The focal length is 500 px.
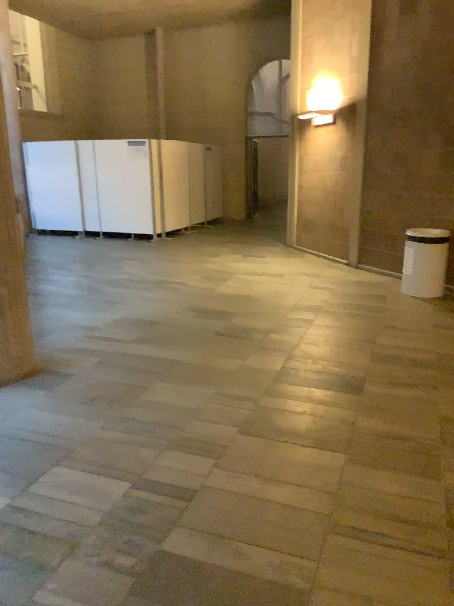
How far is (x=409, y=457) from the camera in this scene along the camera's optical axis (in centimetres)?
256

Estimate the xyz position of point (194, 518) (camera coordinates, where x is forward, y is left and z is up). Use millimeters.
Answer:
(2121, 135, -935)

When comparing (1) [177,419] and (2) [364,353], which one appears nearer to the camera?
(1) [177,419]

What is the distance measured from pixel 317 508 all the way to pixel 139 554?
2.52ft

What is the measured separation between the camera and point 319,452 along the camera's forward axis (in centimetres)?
261

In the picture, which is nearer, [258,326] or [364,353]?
[364,353]

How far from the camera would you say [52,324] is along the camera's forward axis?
4.62 metres

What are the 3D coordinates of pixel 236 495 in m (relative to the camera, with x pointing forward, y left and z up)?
(2.28, -0.05, -0.90)

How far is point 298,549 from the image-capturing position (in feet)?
6.38

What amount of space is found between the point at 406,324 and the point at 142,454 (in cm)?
299

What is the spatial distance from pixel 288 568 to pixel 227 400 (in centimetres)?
141

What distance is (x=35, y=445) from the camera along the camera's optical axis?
269 centimetres

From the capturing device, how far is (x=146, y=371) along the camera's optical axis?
11.9 feet

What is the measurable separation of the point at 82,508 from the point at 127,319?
8.84 feet

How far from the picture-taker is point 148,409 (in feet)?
10.1

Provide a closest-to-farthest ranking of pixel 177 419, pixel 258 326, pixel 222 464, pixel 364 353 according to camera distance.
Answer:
pixel 222 464, pixel 177 419, pixel 364 353, pixel 258 326

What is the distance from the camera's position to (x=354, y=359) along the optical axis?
12.6ft

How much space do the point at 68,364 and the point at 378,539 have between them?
2.54 metres

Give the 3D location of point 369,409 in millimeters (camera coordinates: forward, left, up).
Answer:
(3066, -870, -689)

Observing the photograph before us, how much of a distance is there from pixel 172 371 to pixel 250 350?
2.34ft

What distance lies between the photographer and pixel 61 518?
6.98 ft

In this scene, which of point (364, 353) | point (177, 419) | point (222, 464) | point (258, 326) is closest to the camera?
point (222, 464)

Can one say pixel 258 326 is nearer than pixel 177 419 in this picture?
No
